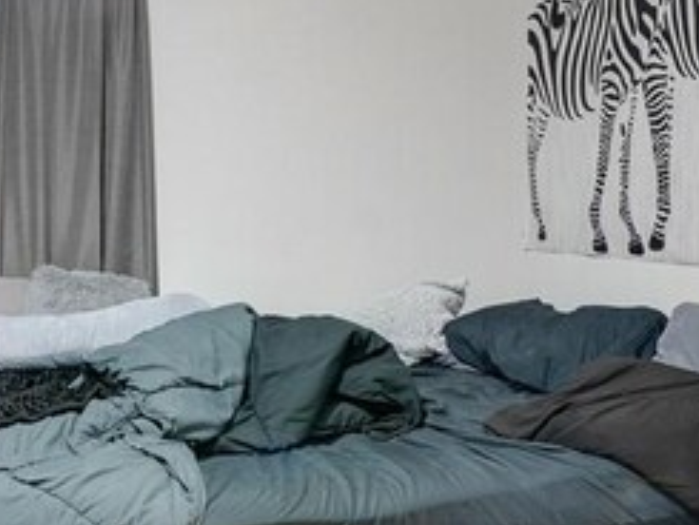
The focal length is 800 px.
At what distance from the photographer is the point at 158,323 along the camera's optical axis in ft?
7.56

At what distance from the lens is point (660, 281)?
261 centimetres

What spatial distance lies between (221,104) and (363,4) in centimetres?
72

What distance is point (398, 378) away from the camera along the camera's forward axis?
2056mm

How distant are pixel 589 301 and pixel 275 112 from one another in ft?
4.39

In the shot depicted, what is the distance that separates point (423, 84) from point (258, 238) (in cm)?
94

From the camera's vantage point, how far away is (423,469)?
1691mm

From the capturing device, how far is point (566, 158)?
122 inches

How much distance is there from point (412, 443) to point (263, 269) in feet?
4.88

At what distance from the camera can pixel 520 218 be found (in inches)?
135

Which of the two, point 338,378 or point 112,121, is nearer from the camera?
point 338,378

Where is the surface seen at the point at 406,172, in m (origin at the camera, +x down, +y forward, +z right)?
(-0.38, 3.40, 0.21)

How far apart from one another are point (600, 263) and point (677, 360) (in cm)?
70

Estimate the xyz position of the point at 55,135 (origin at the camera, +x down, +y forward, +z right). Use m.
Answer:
(-0.49, 2.91, -1.13)

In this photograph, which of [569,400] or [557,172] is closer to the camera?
[569,400]

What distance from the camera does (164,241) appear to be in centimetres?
311

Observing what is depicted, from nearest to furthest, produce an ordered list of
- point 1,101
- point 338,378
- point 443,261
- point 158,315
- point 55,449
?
point 55,449
point 338,378
point 158,315
point 1,101
point 443,261

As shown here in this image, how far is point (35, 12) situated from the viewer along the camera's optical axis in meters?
2.86

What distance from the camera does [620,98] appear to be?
277cm

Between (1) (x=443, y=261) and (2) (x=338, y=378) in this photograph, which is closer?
(2) (x=338, y=378)

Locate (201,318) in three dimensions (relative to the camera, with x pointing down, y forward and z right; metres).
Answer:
(0.14, 2.05, -0.39)

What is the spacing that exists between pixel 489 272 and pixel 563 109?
755 mm

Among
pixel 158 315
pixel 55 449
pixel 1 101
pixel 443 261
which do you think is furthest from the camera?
pixel 443 261
